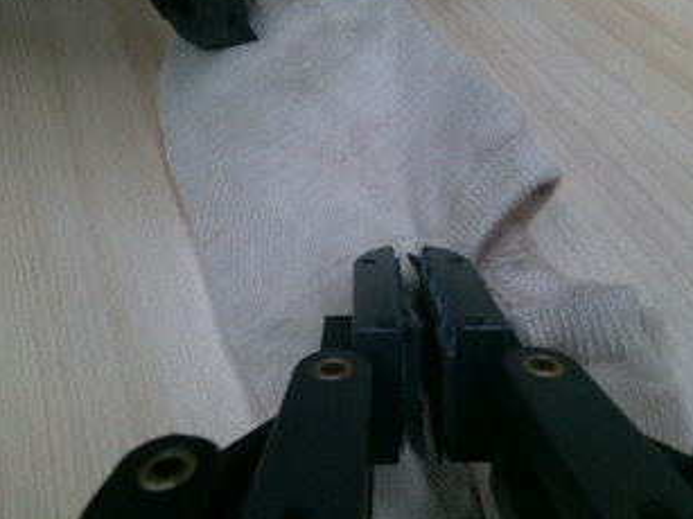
real distance the sock located at (339, 132) to the spot at pixel (278, 75) (meters) = 0.031
real distance the spot at pixel (450, 427) to the spot at pixel (12, 222) (meters) = 0.142
real distance the spot at pixel (145, 147) to the spot at pixel (574, 120) (meters) = 0.123
real distance the spot at pixel (472, 197) to the spot at pixel (231, 170) (meters) = 0.070
estimated depth of the spot at pixel (278, 75) (meters) = 0.139
the spot at pixel (450, 427)/the spot at pixel (231, 170) farther from lens = spot at pixel (231, 170)
